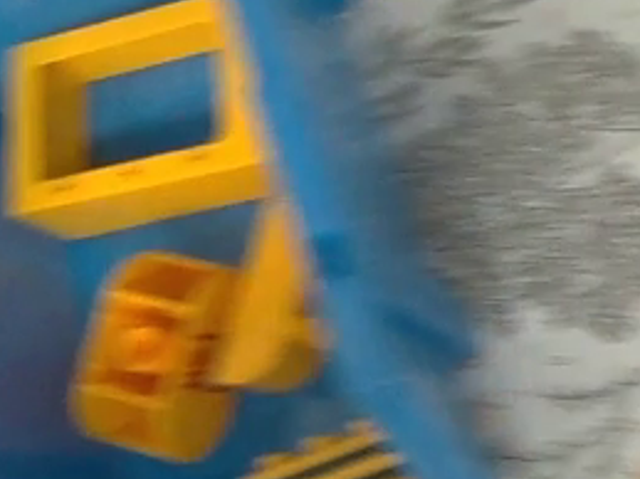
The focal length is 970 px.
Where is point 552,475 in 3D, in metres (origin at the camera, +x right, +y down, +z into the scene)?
(0.072, 0.074, 0.291)

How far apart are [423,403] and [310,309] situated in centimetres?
9.8

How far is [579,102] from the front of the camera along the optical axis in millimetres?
317

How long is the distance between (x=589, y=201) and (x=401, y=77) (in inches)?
3.26

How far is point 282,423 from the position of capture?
0.329m

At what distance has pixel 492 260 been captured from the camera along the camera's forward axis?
0.316 metres

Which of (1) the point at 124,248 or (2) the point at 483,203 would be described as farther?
(1) the point at 124,248

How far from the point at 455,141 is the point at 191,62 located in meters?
0.105

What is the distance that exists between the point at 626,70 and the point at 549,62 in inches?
1.04

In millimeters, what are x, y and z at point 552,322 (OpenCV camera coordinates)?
(74, 26, 303)

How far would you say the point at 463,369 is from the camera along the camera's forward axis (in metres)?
0.311

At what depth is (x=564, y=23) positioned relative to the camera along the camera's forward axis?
0.326 m

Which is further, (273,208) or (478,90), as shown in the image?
(478,90)

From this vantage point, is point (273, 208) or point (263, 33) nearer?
point (263, 33)

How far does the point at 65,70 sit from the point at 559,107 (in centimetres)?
17.7

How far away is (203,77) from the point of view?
1.217 ft

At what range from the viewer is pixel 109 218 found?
36.0 cm

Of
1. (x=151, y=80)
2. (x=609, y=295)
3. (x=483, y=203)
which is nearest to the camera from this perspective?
(x=609, y=295)

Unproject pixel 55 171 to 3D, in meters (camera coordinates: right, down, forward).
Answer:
(-0.090, -0.023, 0.364)

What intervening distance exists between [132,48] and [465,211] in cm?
13.1

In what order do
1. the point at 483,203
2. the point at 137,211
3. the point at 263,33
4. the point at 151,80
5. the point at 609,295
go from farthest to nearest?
the point at 151,80 > the point at 137,211 > the point at 483,203 > the point at 609,295 > the point at 263,33

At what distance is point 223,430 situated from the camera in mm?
331

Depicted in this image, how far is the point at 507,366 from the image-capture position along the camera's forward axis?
305 mm
